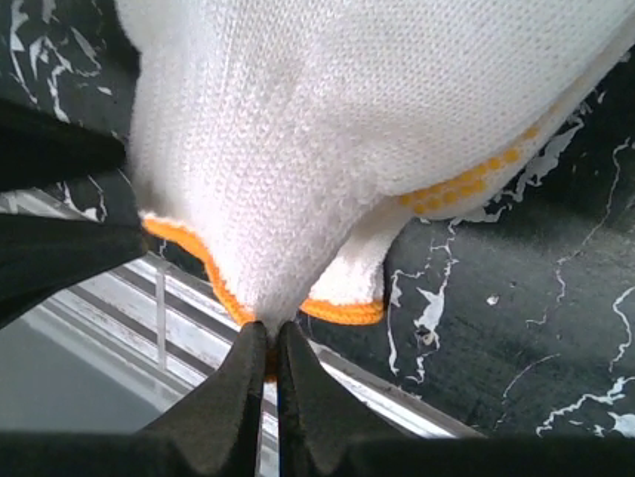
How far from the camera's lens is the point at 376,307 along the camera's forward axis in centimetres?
18.5

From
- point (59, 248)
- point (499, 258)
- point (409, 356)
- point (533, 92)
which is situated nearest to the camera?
point (533, 92)

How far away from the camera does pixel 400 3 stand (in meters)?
0.118

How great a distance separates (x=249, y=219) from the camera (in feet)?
0.475

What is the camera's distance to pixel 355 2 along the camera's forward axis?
0.396ft

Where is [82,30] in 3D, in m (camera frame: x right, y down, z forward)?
(-0.083, -0.073, 0.202)

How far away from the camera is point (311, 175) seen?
0.448ft

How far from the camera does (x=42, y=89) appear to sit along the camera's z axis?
0.226 m

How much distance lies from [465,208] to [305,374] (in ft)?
0.215

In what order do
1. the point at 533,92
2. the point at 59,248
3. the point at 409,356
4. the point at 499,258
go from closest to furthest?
the point at 533,92 → the point at 59,248 → the point at 499,258 → the point at 409,356

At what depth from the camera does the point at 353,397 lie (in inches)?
3.63

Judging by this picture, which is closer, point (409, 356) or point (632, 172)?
point (632, 172)

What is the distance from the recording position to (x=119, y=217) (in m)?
0.239

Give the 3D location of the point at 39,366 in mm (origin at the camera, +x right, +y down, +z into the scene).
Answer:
(-167, 77, 336)

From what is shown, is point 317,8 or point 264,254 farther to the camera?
point 264,254

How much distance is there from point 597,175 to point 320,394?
3.74 inches

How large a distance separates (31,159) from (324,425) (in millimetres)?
124

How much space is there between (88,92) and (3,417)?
296mm

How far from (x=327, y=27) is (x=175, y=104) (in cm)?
4.3

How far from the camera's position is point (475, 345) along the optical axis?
0.611 feet

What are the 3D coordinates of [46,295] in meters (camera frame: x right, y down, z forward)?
(-0.077, 0.016, 0.160)

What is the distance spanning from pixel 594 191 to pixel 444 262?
0.046 m

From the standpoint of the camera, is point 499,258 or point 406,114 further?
point 499,258
